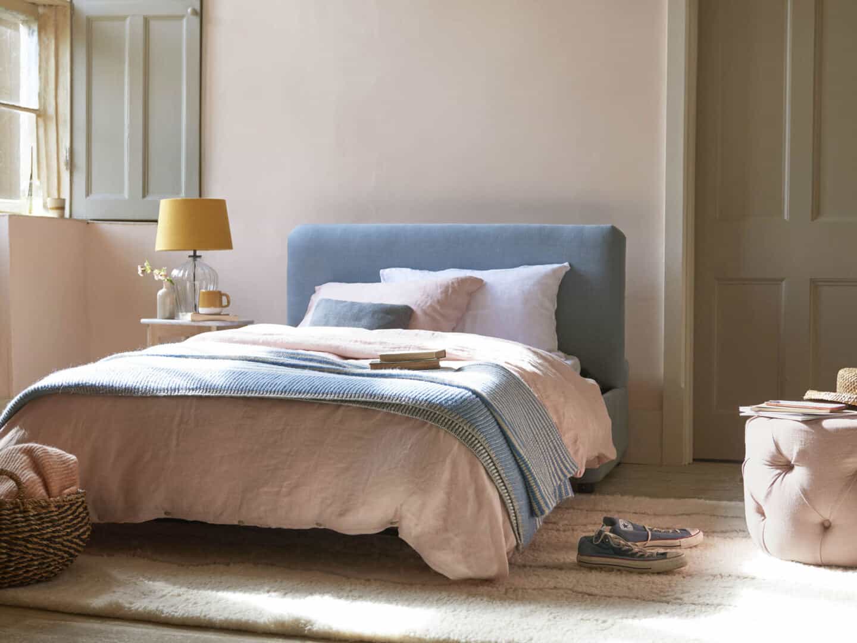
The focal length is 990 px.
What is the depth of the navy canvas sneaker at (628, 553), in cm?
278.1
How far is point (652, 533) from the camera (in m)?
2.92
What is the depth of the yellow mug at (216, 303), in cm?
483.6
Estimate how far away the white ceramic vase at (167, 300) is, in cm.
490.2
